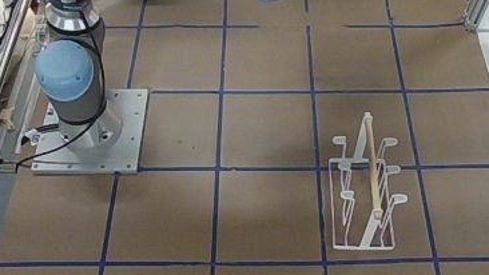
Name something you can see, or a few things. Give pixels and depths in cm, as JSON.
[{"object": "white wire cup rack", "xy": [362, 202], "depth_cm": 113.2}]
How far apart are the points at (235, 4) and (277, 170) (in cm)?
59.0
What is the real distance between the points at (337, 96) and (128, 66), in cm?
57.5
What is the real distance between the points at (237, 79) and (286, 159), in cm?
28.8
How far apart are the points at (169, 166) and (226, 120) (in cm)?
19.2
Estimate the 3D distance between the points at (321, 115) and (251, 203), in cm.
31.0
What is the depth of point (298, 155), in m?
1.198
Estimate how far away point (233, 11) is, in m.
1.453
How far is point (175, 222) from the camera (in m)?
1.114
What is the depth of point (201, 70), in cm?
134.4
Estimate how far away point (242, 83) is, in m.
1.315
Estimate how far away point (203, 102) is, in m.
1.285
